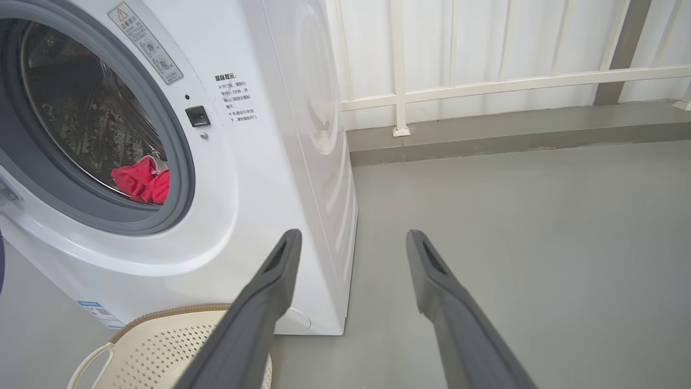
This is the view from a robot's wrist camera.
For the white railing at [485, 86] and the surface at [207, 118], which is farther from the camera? the white railing at [485, 86]
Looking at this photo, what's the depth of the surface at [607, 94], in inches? 40.3 inches
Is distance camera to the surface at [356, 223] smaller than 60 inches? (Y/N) Y
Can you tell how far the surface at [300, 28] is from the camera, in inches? 14.0 inches
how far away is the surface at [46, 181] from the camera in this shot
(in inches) 15.3 inches
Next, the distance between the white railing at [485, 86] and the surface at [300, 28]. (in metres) 0.875 metres
